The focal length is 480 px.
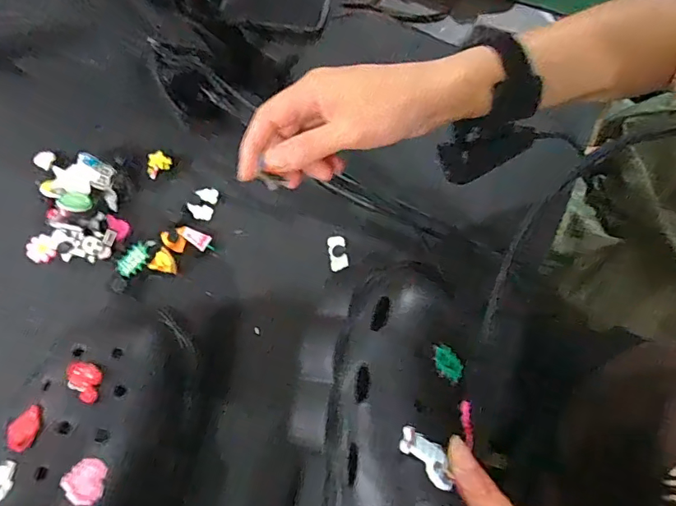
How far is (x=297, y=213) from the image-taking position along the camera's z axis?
43.5cm

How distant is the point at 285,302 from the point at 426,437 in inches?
7.42

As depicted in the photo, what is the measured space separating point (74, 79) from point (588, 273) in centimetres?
78.8

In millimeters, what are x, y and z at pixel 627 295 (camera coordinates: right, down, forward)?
(484, 71, 798)

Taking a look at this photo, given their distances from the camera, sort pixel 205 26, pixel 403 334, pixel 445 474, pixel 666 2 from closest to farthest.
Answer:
pixel 445 474 < pixel 403 334 < pixel 666 2 < pixel 205 26

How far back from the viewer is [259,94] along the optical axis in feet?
1.61

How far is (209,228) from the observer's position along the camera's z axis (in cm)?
42.8

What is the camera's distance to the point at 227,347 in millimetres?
382

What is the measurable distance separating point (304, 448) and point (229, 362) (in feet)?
0.42

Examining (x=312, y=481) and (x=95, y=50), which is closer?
(x=312, y=481)

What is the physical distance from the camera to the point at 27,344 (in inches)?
14.93

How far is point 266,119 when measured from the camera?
29.8 cm

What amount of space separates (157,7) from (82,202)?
7.25 inches

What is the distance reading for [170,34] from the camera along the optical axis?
41.3 centimetres

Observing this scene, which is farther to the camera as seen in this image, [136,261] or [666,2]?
[136,261]

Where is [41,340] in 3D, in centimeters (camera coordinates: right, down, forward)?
(-23.5, 7.0, 37.9)

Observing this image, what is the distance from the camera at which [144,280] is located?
405 millimetres

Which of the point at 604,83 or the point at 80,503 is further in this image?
the point at 604,83

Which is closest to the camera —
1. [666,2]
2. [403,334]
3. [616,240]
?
[403,334]

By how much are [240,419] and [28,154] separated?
0.33m

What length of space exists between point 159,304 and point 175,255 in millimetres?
46

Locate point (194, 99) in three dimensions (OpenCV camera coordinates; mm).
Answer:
(-126, -135, 421)

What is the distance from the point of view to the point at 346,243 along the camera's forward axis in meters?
0.42
